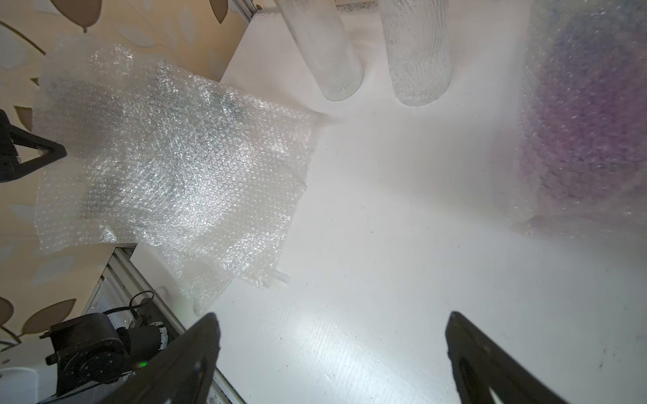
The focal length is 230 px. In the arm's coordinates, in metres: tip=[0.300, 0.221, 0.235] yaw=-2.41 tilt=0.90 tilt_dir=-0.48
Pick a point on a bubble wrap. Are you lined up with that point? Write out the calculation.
Bubble wrap: pixel (583, 118)
Going straight down, the gripper lands at: (399, 303)
Offset right in the image ≈ 0.170 m
Offset up in the image ≈ 0.137 m
Image right, in the arm's axes = (cos(yaw), sin(yaw)) = (cos(-2.41), sin(-2.41)) = (-0.744, -0.668)
Image up, in the arm's axes = (-sin(yaw), cos(yaw)) = (0.668, -0.744)
Move = offset right × image right + offset up × image up = 0.170 × (-0.744, -0.668) + 0.137 × (0.668, -0.744) = (-0.035, -0.215) m
Target = tip + move = (0.300, 0.221) + (-0.035, -0.215) = (0.265, 0.006) m
Length of the move = √((-0.035)² + (-0.215)²) = 0.218 m
Lined up (within 0.02 m)? 0.218 ≥ 0.02, so no
